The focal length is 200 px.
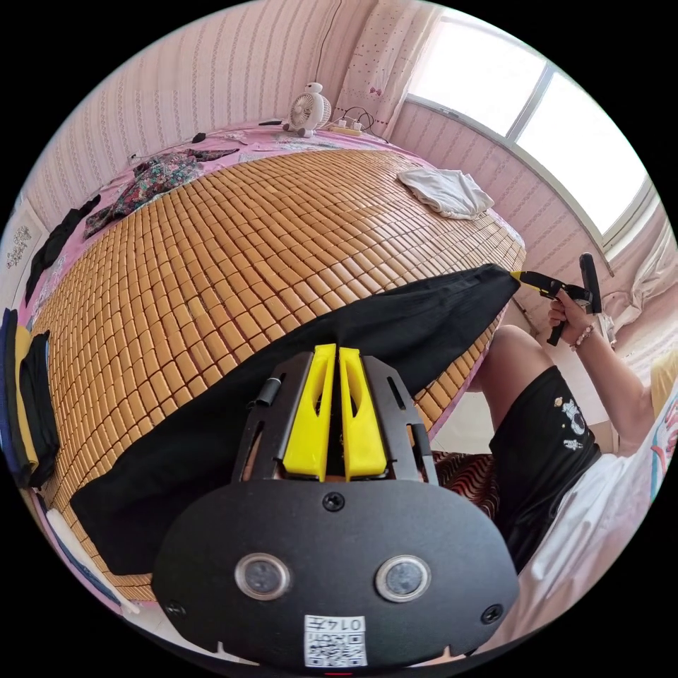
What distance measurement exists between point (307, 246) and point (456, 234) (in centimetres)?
45.0

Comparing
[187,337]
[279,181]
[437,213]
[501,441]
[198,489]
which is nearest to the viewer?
[198,489]

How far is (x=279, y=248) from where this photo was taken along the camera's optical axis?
325mm

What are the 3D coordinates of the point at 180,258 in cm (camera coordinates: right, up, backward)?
(-30.4, 16.4, -27.9)

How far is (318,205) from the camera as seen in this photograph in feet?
1.311

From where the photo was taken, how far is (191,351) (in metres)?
0.226

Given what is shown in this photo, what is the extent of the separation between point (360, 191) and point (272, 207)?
0.263 m

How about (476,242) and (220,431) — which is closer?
(220,431)

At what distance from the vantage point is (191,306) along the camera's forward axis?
252 millimetres

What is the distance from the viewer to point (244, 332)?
9.94 inches

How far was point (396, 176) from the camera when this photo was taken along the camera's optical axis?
1.861ft

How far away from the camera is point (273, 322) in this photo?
26.7cm

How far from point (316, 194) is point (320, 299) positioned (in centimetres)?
33.5

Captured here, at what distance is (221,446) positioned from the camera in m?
0.187

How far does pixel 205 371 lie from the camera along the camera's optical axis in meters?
0.221

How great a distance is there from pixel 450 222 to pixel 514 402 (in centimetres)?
53.9

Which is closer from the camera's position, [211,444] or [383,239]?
[211,444]

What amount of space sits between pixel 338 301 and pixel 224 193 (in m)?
0.449

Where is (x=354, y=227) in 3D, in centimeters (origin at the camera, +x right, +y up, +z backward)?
(2.7, 25.3, -38.2)

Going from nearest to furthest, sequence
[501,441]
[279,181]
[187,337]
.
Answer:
[187,337] → [501,441] → [279,181]

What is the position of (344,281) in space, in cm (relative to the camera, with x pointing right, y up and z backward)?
(0.4, 10.7, -32.0)

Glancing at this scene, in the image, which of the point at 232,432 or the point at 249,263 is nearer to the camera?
the point at 232,432

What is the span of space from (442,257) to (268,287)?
39.1 centimetres
